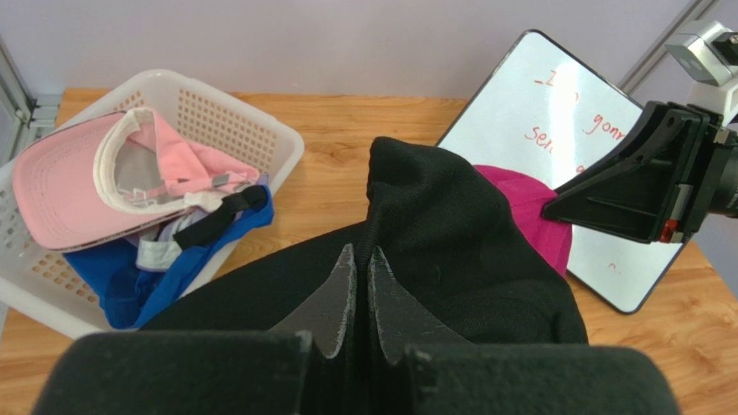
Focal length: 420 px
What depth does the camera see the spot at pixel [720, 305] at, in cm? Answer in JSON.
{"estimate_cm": 73.8}

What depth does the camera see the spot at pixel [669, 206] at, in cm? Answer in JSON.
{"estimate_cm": 30.8}

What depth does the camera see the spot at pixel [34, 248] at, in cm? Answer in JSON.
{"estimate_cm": 50.6}

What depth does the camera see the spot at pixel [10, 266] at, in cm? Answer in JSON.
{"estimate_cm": 47.4}

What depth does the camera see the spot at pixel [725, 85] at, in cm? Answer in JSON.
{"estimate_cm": 28.2}

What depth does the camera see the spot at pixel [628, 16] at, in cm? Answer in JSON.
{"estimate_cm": 81.2}

